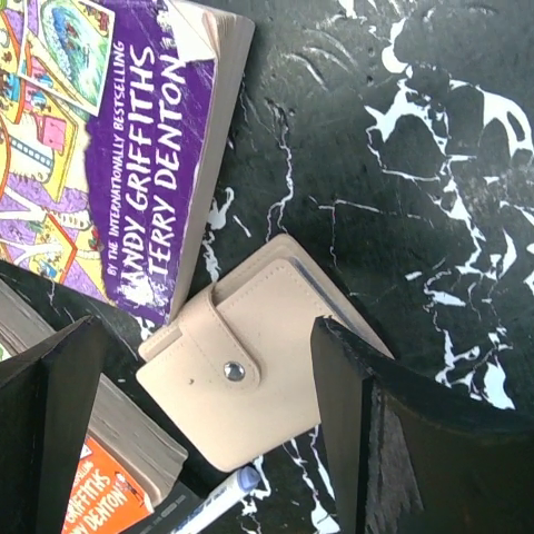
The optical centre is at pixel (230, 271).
Input: Give the coordinates of the beige wallet relative to where the fingertips meet when the gripper is closed, in centimetres, camera axes x forward, y right, z up.
Output: (6.7, 0.7, -3.0)
Input: How is the purple book positioned relative to the gripper's fingertips? Answer with x, y, z in centimetres, where the camera axes are x forward, y right, z up.
Output: (3.7, -5.4, 8.7)
